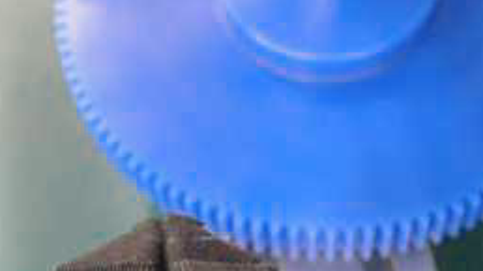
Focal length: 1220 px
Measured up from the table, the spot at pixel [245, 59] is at 53 millimetres.
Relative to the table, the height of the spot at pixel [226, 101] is 53 millimetres.
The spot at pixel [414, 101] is 52 millimetres above the table.
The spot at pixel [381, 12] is 62 millimetres above the table.
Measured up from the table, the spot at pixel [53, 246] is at 0 millimetres.
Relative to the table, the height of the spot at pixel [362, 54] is 61 millimetres.
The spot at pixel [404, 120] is 52 millimetres above the table.
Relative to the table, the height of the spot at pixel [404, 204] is 51 millimetres.
